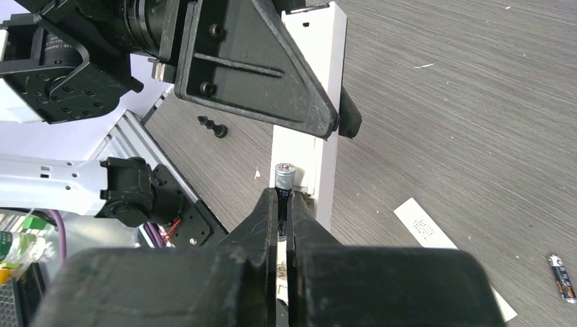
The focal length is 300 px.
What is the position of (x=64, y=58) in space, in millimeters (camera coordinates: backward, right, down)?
(-212, -164, -78)

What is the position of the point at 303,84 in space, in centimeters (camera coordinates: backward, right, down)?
(-13.5, 0.6, -3.7)

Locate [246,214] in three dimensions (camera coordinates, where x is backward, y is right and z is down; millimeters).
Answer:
(-464, -69, 78)

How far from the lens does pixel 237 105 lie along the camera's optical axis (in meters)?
0.15

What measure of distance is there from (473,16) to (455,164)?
0.706ft

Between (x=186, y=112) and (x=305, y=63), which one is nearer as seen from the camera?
(x=305, y=63)

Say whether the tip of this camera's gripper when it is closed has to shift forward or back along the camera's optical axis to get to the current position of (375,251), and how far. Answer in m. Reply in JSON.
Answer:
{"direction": "back", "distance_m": 0.115}

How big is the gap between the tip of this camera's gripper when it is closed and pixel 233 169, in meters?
0.37

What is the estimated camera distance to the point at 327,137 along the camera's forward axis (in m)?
0.13

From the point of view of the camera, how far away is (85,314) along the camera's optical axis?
0.03 meters

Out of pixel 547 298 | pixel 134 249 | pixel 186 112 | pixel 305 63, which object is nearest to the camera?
pixel 134 249

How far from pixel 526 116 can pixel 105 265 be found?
0.43 meters

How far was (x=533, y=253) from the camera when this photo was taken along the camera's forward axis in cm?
29.9

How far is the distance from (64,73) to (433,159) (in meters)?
0.38

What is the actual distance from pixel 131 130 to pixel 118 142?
45 millimetres

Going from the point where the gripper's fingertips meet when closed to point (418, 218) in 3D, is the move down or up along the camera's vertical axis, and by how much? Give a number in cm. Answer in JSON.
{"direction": "down", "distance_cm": 4.8}

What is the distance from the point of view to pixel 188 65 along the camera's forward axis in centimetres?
14.9

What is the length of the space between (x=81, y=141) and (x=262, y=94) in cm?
69.3

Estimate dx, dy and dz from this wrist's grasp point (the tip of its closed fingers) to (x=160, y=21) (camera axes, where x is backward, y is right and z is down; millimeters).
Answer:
(-28, -76, -104)

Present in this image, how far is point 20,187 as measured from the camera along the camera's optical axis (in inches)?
12.94

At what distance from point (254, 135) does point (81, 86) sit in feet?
0.98

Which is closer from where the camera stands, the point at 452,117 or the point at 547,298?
the point at 547,298

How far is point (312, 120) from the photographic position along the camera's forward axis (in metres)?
0.13

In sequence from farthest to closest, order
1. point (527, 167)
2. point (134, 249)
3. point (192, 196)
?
1. point (192, 196)
2. point (527, 167)
3. point (134, 249)

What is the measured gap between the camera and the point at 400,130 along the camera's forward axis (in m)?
0.40

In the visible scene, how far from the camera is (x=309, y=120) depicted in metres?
0.14

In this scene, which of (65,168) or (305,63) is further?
(65,168)
